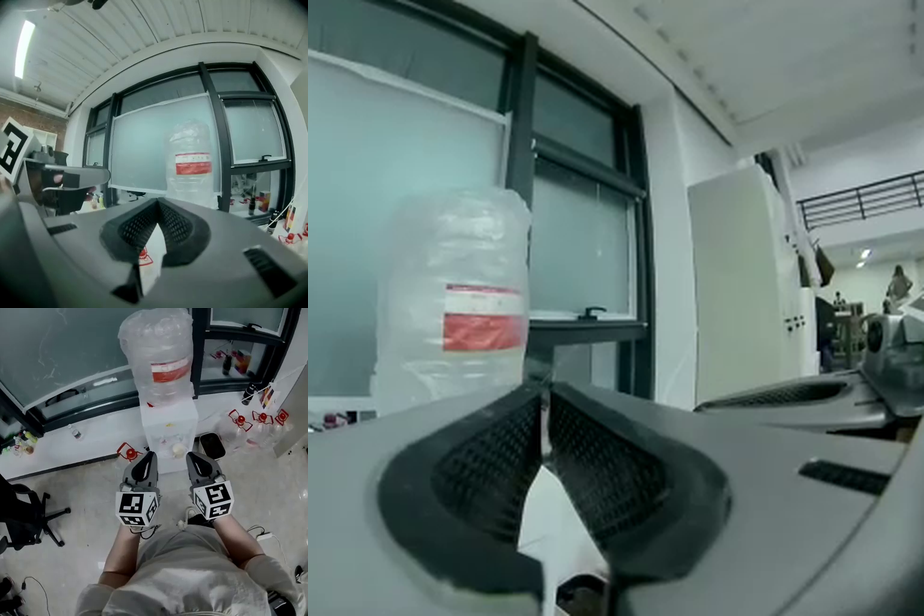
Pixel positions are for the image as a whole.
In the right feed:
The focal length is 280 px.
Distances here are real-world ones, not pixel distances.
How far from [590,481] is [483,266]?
35.5 centimetres

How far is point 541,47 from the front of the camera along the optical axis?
1.111 meters

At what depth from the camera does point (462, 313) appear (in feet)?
1.181

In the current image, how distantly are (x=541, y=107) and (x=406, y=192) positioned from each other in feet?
3.105

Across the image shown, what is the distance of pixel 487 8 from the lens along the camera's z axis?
790 millimetres

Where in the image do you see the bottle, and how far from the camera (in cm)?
[458,304], 35.6 cm

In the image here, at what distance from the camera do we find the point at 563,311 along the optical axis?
127.8cm

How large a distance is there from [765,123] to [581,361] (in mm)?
2641

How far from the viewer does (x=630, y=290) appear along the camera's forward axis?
1.658 m

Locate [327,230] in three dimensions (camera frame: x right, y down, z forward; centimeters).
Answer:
(-84.4, -19.6, 54.5)

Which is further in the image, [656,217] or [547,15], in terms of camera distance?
[656,217]

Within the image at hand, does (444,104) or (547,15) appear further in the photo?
(547,15)

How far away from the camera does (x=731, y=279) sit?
4.626 ft

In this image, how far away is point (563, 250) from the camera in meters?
1.280

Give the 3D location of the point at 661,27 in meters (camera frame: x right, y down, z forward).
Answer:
(0.409, -1.715, 1.295)

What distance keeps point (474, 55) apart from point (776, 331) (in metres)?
1.958

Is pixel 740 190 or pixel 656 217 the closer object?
pixel 740 190

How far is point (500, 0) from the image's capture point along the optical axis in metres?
0.769
